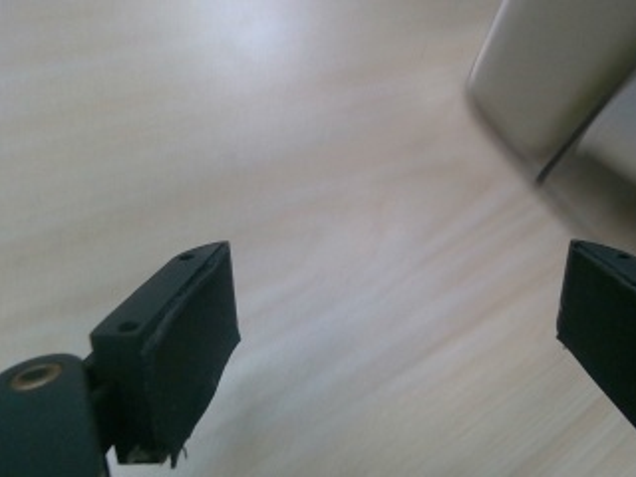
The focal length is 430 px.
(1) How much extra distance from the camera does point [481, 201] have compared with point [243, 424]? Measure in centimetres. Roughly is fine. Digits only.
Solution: 5
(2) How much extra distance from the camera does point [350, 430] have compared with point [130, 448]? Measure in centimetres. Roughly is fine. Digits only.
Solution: 7
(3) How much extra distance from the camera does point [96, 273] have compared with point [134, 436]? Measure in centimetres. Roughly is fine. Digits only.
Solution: 9
